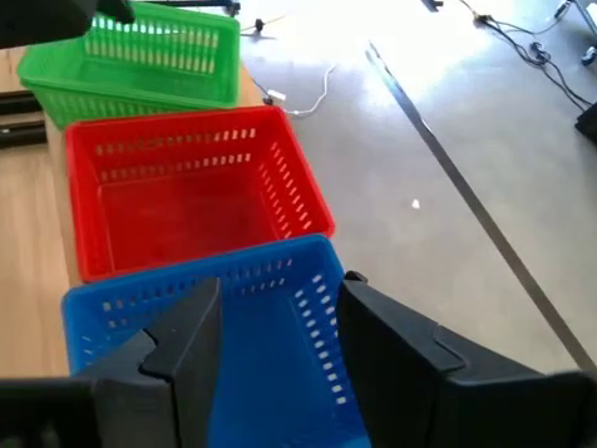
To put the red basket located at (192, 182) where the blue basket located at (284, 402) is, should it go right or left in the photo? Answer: Right.
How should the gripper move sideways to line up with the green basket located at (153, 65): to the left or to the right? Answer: Left.
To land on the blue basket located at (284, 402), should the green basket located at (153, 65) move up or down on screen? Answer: Down.
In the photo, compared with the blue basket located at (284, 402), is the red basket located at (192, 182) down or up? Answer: Up.
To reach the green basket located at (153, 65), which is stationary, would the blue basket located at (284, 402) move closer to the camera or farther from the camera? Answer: Farther.
